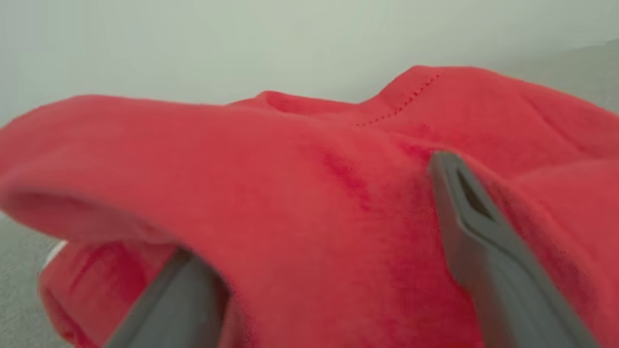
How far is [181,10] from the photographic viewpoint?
37.9 centimetres

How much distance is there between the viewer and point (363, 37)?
0.460 meters

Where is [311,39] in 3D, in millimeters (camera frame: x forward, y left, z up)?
(438, -3, 145)

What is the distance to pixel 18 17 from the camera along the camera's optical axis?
0.337 meters

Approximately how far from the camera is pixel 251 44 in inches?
16.56

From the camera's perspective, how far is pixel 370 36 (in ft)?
1.518

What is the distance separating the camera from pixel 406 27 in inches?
18.75

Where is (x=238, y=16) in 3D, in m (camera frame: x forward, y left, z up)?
(0.397, 0.069, 0.153)

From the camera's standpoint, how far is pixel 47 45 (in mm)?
363

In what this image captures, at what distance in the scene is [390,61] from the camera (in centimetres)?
49.6

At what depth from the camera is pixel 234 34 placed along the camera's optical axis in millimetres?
409

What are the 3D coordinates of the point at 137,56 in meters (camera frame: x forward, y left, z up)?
(0.395, 0.163, 0.111)
